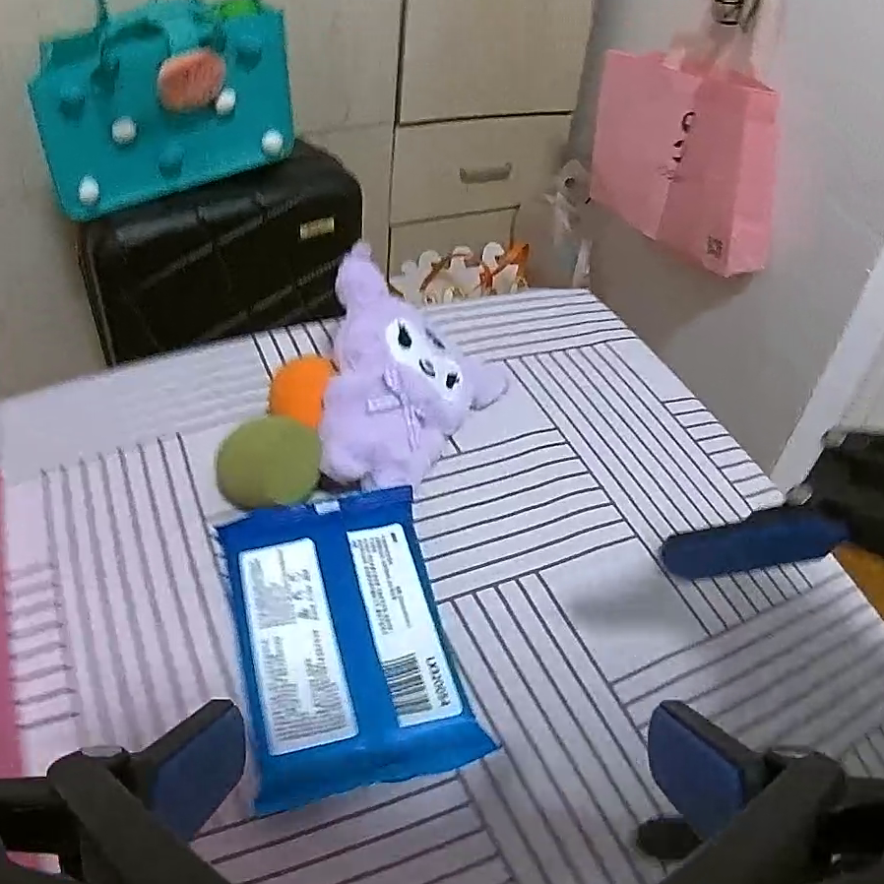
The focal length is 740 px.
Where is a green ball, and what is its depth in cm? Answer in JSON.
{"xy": [270, 463], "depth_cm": 28.9}
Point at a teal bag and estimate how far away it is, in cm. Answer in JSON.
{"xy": [165, 98], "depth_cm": 63.0}
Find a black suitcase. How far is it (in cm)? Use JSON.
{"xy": [242, 254], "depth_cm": 79.2}
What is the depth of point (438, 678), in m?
0.246
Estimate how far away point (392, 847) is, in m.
0.227
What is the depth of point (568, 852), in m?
0.231
